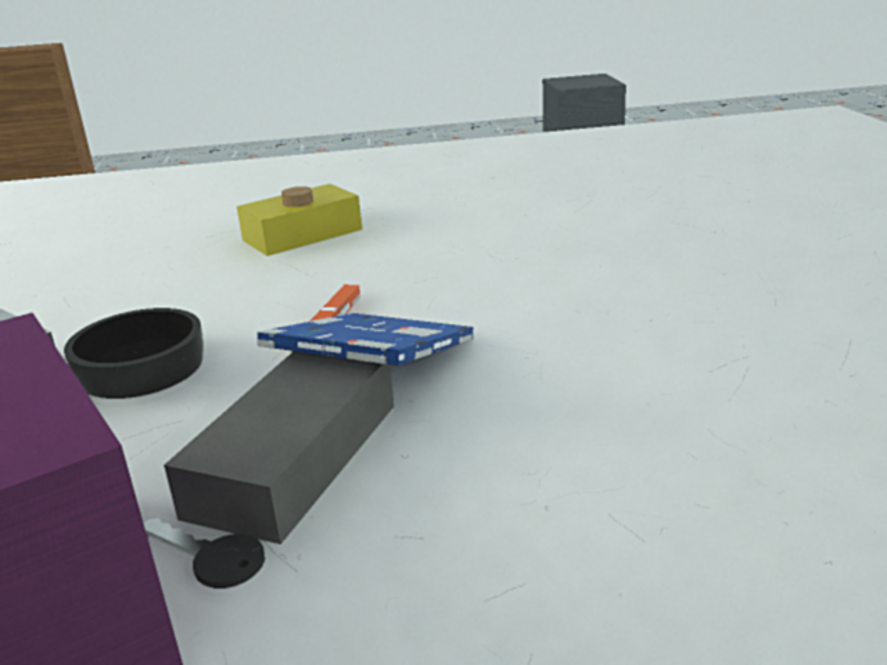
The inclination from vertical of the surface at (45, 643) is 0°.
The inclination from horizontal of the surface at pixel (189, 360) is 81°.
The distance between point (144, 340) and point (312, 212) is 17.5 cm.
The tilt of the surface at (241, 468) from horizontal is 0°.
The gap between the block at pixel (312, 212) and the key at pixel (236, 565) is 29.5 cm.
